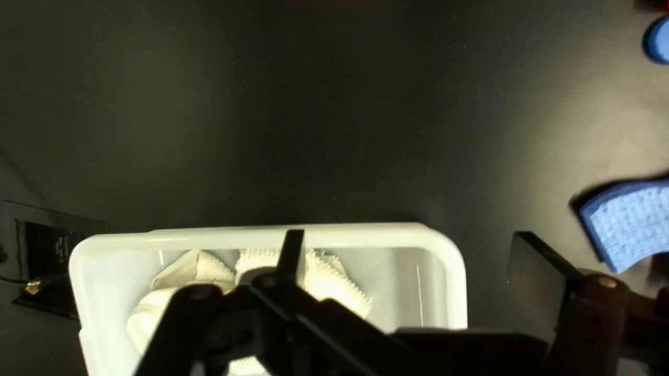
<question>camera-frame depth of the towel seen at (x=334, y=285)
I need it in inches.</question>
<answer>Approx. 14.1 in.</answer>
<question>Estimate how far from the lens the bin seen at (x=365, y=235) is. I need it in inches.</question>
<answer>Approx. 11.9 in.</answer>
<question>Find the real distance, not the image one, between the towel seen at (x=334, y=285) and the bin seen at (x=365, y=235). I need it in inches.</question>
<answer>Approx. 3.2 in.</answer>
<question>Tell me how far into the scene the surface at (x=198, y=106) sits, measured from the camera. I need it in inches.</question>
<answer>Approx. 15.4 in.</answer>
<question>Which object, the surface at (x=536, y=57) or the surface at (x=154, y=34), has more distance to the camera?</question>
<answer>The surface at (x=154, y=34).</answer>
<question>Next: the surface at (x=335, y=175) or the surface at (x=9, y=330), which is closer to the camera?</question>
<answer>The surface at (x=335, y=175).</answer>
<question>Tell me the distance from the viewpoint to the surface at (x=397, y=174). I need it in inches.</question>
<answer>Approx. 14.2 in.</answer>
